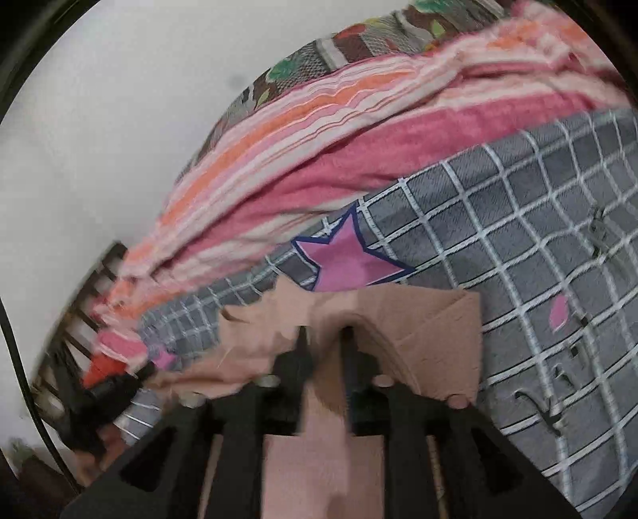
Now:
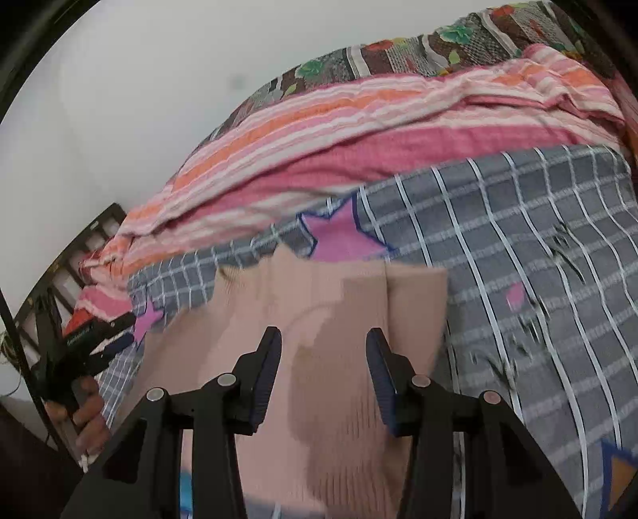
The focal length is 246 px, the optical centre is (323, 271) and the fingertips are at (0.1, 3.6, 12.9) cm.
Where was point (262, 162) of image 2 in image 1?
[245, 185]
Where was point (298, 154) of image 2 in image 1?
[282, 170]
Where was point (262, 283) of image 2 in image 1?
[267, 320]
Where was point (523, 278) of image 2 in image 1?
[565, 286]
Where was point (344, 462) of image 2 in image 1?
out of view
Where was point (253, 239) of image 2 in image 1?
[250, 273]
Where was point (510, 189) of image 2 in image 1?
[535, 176]
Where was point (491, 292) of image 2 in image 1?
[529, 310]
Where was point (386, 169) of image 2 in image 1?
[385, 171]
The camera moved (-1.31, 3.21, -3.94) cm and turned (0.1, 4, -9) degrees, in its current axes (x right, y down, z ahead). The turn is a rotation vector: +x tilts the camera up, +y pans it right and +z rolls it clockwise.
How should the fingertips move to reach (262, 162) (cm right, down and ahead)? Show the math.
Match in image 1: (245, 185)
Lens distortion: too large to triangulate
Depth by eye ≈ 30.0 cm
Right of the camera ≈ -8.2 cm
Down from the camera ≈ -14.7 cm
From the fingertips = (right, down, depth) - fingertips = (-8.2, -14.7, 30.0) - (0.1, 3.6, 12.9) = (-8.3, -18.3, 17.1) cm
Would closing now pinch that exact spot? no
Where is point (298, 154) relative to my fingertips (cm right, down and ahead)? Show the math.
Match in image 1: (282, 170)
Lens distortion: small
Corrected for the turn = (282, 170) rotated by (-0.1, -4, 9) degrees = (281, 163)
Disparity in x = 281 - 298 = -17 px
Pixels from centre = 281 - 323 = -42 px
Depth = (focal length * move right - pixels from centre * move ahead) / disparity = (246 * (-1.31) - (-42) * (-3.94)) / (-17) = (-322.26 - 165.48) / (-17) = -487.74 / (-17) = 28.7 cm
Right of the camera ≈ -3.2 cm
Down from the camera ≈ -14.9 cm
From the fingertips = (right, down, depth) - fingertips = (-3.2, -14.9, 28.7) - (0.1, 3.6, 12.9) = (-3.3, -18.5, 15.8) cm
Would closing now pinch that exact spot? no
